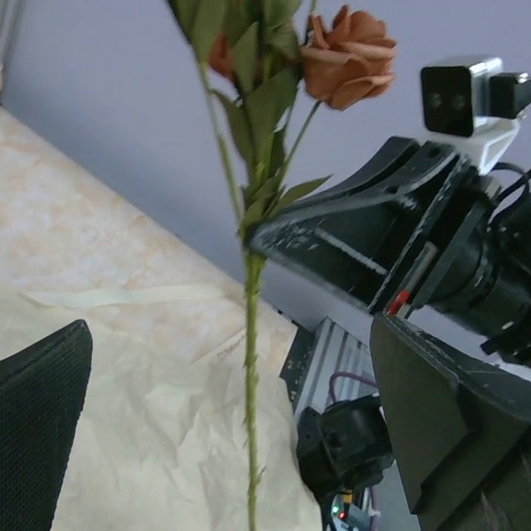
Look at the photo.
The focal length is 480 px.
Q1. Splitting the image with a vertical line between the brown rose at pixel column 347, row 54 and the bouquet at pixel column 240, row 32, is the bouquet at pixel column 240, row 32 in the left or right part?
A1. left

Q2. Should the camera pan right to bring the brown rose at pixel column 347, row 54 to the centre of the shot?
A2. yes

